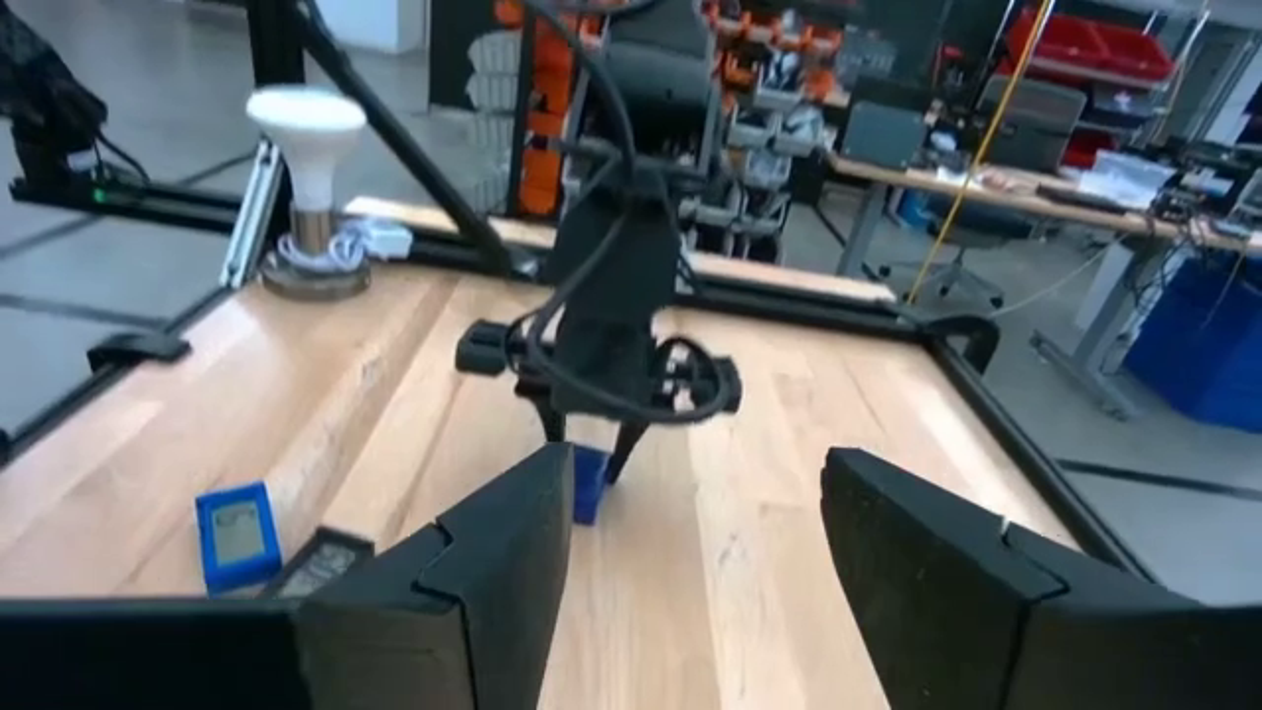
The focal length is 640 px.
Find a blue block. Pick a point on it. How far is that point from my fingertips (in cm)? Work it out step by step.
Where the fingertips would meet: at (696, 468), depth ≈ 10.9 cm
Blue block: at (588, 456), depth ≈ 42.7 cm
Forward = object depth − fingertip depth = 42.7 − 10.9 = 31.8 cm
Right of the fingertips ≈ -4.1 cm
Down from the fingertips ≈ 4.6 cm
Straight-line distance = √(forward² + right² + down²) = √(31.8² + (-4.1)² + 4.6²) = 32.4 cm
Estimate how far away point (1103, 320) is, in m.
2.808
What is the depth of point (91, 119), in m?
0.649
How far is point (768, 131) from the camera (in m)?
2.131
